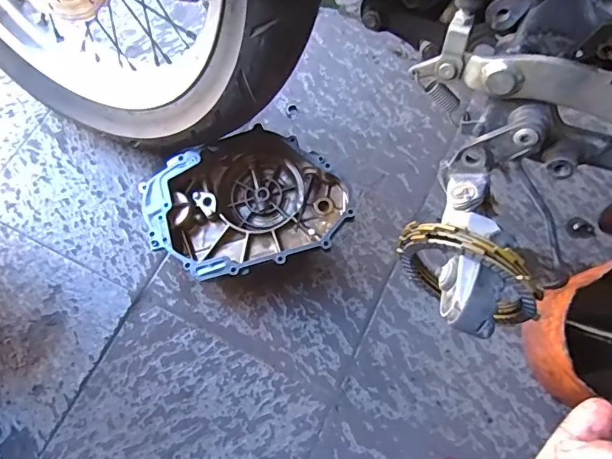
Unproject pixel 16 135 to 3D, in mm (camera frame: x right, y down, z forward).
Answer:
(-461, -148, 723)

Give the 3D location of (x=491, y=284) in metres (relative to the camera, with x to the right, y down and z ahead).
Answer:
(0.131, 0.040, 0.346)

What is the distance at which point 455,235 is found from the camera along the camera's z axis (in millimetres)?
355

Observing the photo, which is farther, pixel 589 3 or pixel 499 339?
pixel 499 339

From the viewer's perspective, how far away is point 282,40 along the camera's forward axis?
0.487 meters

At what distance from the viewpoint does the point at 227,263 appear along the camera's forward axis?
0.586m

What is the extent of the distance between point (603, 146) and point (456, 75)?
0.123 meters

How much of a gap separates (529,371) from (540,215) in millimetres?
233

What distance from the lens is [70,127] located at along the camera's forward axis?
0.731 meters

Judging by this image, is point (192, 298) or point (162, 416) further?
point (192, 298)

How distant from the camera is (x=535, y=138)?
0.340 m

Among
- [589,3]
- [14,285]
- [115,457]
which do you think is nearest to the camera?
[589,3]

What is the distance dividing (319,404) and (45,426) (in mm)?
350

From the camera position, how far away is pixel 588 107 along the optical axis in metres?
0.328

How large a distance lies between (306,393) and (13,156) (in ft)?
1.870

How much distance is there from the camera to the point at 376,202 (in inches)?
28.37

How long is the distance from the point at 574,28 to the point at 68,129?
690 mm

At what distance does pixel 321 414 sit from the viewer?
0.595 meters

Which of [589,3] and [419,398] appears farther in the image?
[419,398]

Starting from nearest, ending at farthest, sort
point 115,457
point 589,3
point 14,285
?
point 589,3, point 115,457, point 14,285

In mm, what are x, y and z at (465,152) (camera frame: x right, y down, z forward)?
(121, -59, 375)

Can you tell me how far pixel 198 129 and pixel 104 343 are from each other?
0.311 metres

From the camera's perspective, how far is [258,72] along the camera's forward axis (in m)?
0.502
